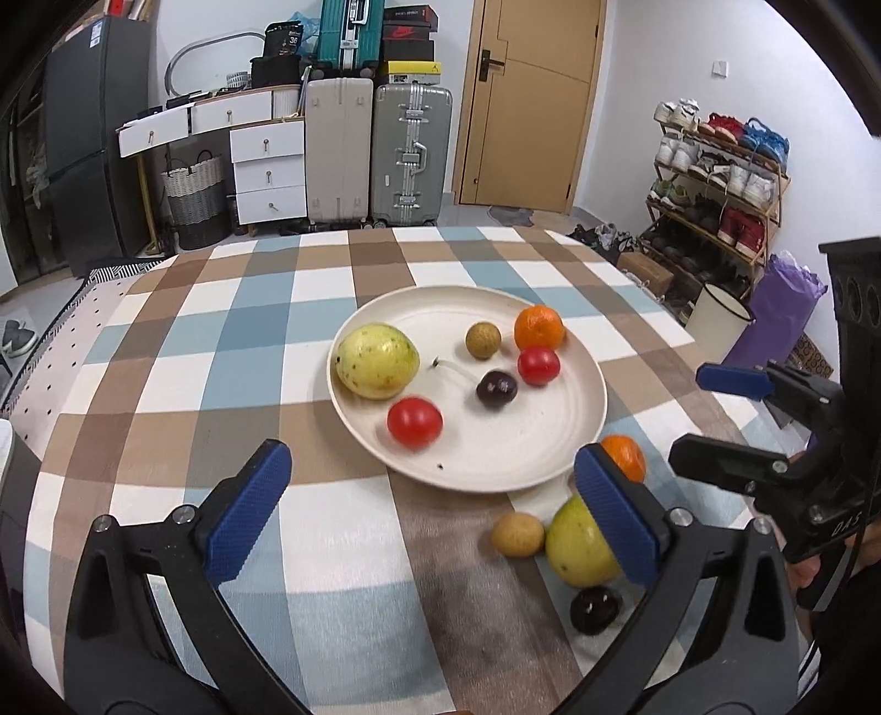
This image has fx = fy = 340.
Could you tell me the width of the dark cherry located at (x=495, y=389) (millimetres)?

28 mm

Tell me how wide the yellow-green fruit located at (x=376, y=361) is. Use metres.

0.053 m

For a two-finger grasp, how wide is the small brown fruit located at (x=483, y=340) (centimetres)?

2.8 cm

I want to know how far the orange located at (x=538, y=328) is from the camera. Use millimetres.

259 mm

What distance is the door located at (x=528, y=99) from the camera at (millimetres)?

1713 mm

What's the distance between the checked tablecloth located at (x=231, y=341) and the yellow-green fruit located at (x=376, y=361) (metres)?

0.156 m

